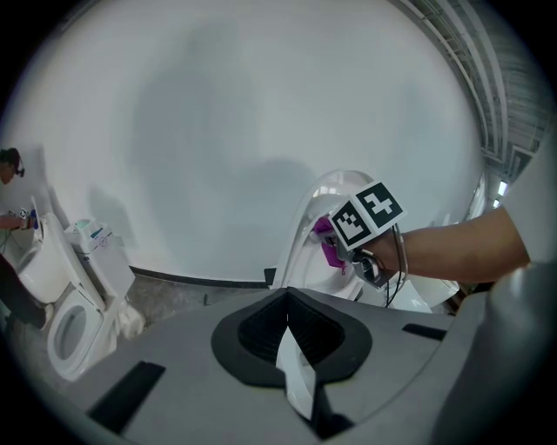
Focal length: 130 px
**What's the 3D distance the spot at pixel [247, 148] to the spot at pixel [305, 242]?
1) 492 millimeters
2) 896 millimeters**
1

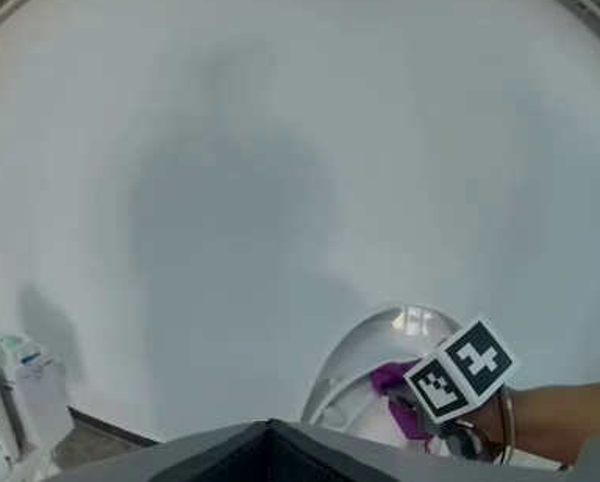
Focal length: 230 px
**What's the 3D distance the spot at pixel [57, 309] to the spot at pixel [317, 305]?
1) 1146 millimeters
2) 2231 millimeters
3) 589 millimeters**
1

